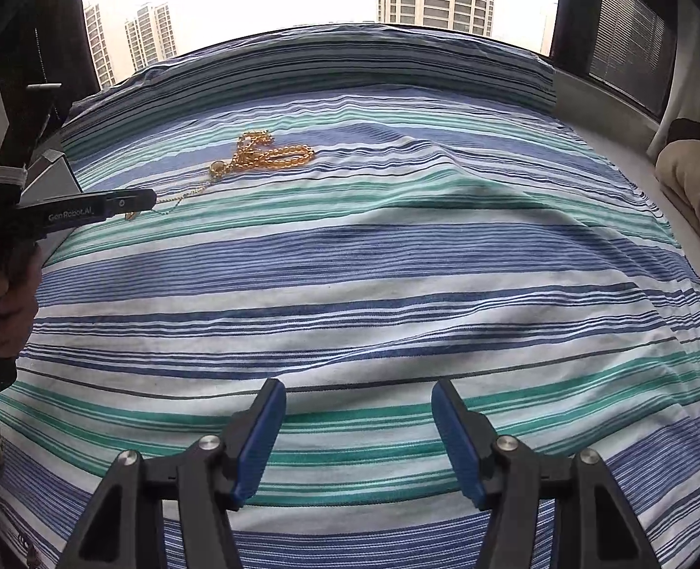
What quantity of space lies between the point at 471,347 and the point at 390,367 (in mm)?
48

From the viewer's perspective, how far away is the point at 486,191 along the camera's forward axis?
0.747 ft

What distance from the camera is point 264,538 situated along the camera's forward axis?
95 millimetres

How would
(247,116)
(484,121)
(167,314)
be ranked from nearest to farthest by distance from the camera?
1. (167,314)
2. (484,121)
3. (247,116)

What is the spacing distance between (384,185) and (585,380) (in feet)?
0.724

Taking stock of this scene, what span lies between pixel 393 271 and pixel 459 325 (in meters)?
0.055

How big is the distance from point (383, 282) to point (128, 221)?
0.276 meters

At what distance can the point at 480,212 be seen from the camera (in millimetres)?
226

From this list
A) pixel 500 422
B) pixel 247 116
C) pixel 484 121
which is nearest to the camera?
pixel 500 422

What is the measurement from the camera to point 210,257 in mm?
207

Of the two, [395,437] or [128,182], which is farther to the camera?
[128,182]

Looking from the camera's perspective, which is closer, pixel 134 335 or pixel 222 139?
pixel 134 335

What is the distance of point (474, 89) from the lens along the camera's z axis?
45.8 cm

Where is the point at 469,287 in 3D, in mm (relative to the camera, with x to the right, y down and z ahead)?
(76, 2, 181)

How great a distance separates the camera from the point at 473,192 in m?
0.227

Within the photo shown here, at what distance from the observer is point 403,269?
190mm

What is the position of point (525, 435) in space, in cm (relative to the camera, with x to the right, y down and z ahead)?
(8.9, 7.6, 11.8)

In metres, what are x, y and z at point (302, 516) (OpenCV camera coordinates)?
(-0.022, 0.103, 0.103)

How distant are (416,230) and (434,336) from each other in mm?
92

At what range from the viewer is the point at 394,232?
0.706ft

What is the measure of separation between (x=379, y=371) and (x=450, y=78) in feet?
1.853

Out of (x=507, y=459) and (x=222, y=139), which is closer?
(x=507, y=459)

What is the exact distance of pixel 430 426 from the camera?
0.129 m
